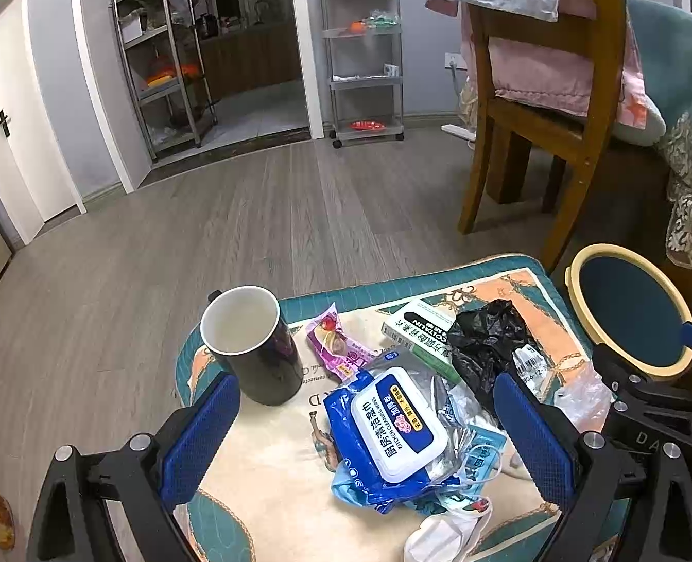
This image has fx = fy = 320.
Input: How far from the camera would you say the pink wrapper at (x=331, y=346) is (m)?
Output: Approximately 0.358 m.
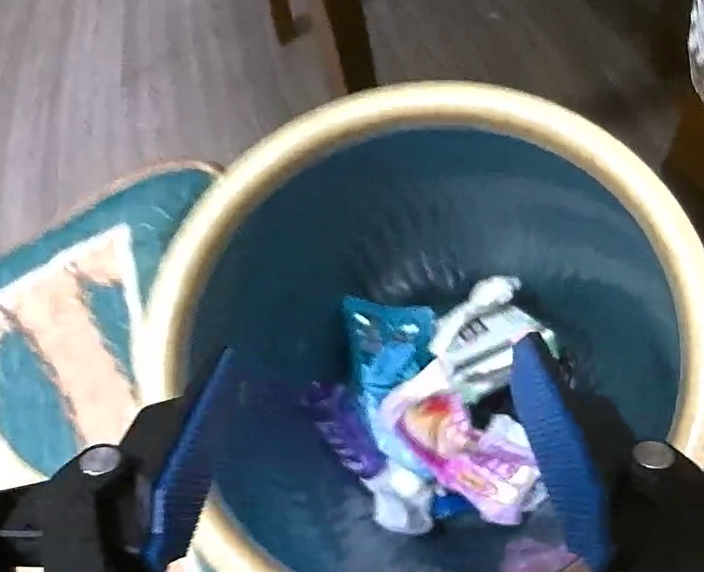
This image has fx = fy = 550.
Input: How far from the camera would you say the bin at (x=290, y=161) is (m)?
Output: Approximately 0.273 m.
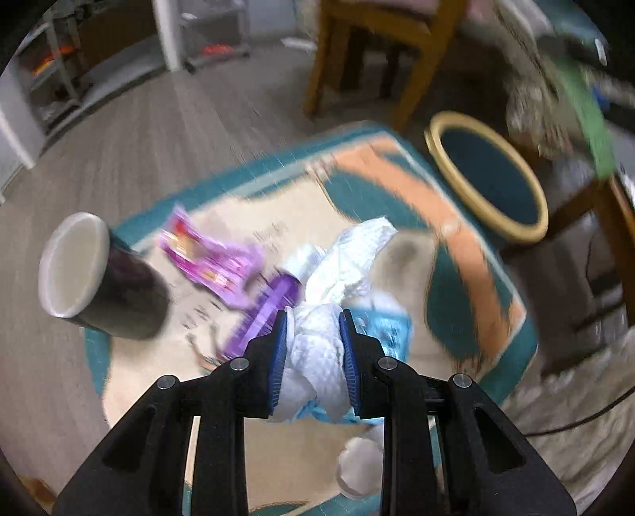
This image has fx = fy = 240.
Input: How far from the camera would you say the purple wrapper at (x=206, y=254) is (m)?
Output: Approximately 0.212 m.
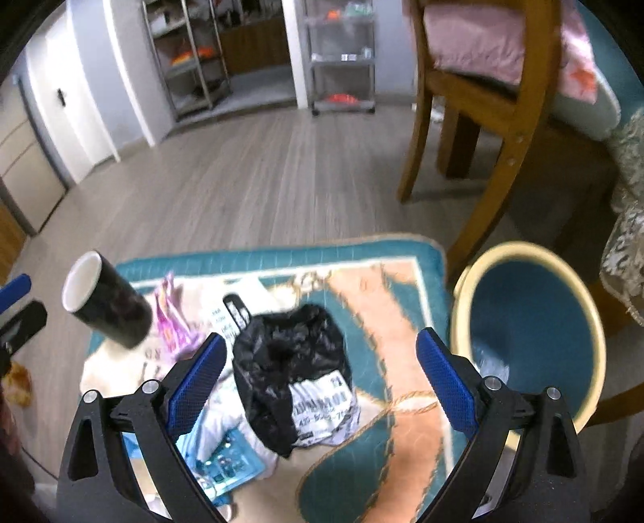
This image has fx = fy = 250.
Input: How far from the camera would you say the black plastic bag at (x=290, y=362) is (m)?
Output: Approximately 0.177 m.
